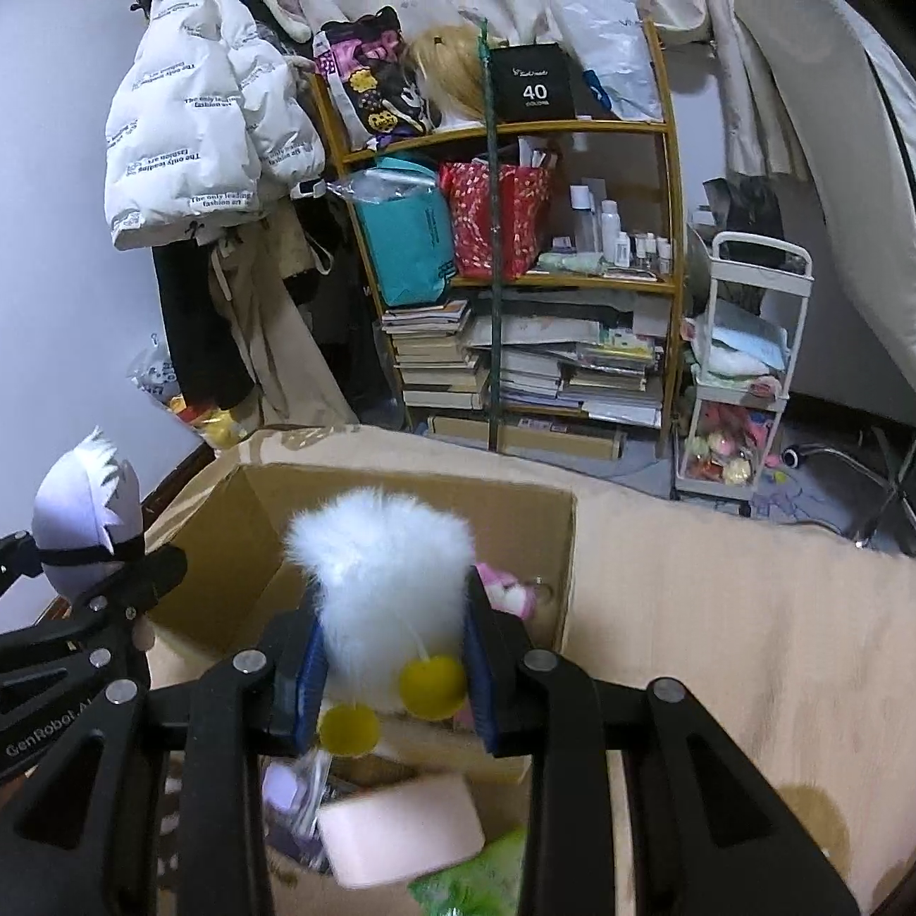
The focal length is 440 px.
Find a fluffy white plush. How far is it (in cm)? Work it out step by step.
Position in the image: (381, 577)
Edges: (318, 617), (468, 575)
Span in pixels = √((468 − 318)² + (617 − 575)²) = 156 px
True span ≈ 3.7 cm
Depth = focal length × true span / span in pixels = 440 × 3.7 / 156 = 10.4 cm
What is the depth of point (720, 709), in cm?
19.1
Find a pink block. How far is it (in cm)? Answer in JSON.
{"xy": [404, 832], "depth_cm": 15.6}
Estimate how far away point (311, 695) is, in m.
0.078
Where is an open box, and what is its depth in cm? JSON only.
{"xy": [537, 507], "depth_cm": 24.2}
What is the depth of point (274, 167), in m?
0.686
